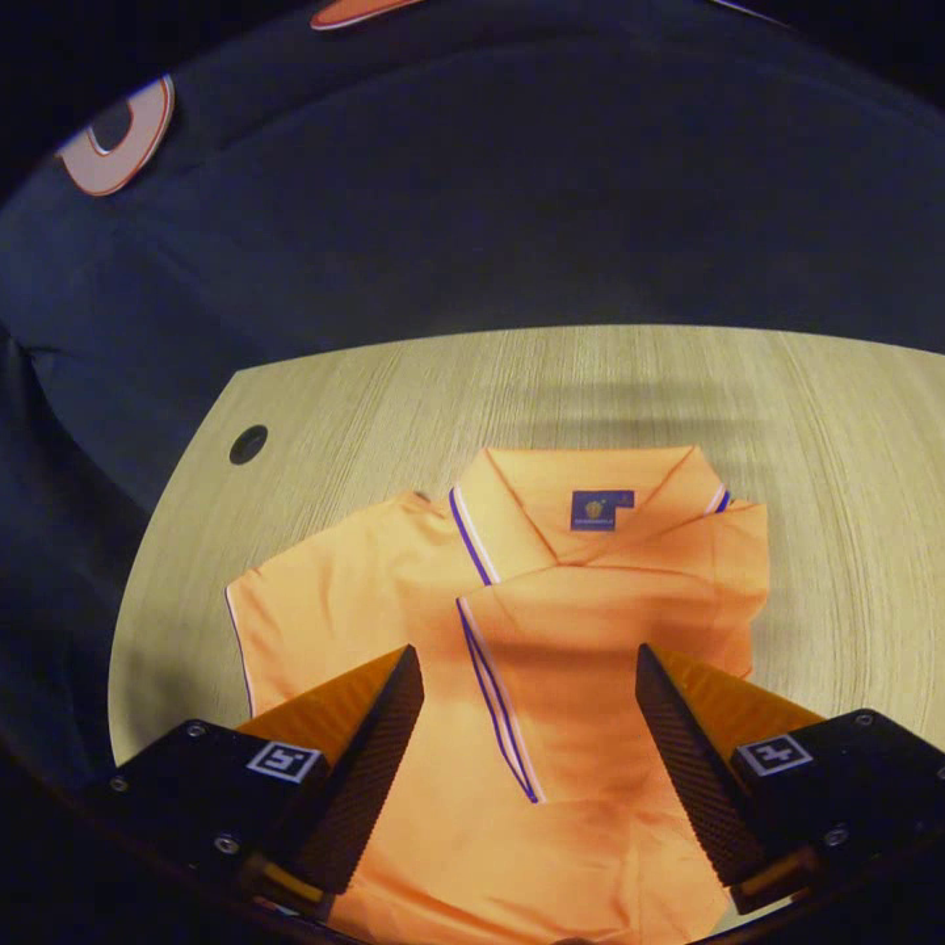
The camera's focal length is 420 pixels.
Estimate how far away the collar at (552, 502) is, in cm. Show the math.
Physical size ≈ 17.7 cm
Edges: (456, 523), (710, 468)
Size in pixels = √((710 − 456)² + (523 − 468)²) = 260 px
Distance from the camera = focal length × physical size / size in pixels = 420 × 17.7 / 260 = 28.6 cm
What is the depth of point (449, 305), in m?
0.35
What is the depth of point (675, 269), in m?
0.28
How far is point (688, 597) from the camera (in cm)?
22.4
